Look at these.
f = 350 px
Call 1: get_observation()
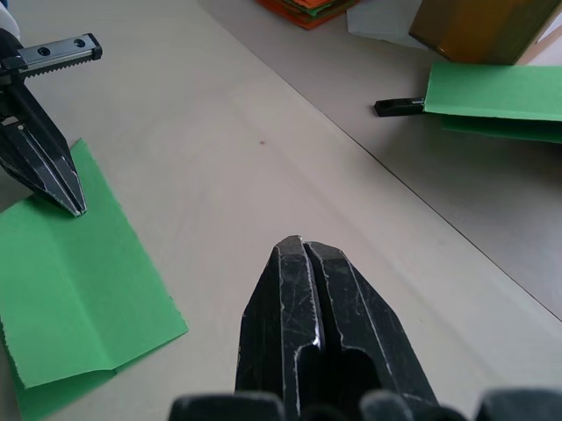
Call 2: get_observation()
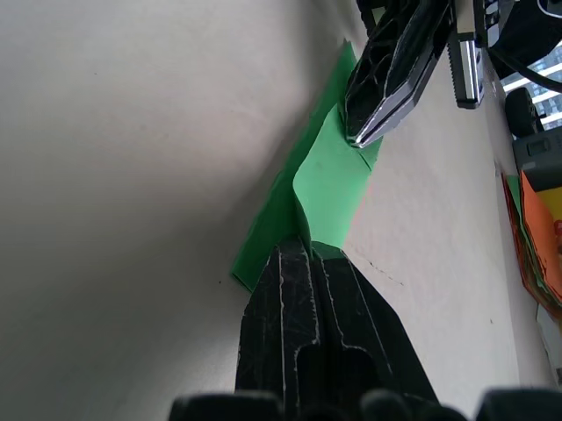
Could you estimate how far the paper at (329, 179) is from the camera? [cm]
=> about 12.5 centimetres
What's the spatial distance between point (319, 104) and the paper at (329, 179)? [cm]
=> about 3.2 centimetres
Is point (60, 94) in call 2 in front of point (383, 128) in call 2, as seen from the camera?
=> yes
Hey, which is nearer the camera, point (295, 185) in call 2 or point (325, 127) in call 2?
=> point (295, 185) in call 2
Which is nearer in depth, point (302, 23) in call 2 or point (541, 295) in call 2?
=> point (302, 23) in call 2
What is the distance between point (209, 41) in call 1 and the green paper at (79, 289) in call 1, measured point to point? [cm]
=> about 23.6 centimetres
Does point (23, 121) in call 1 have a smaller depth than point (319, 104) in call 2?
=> no
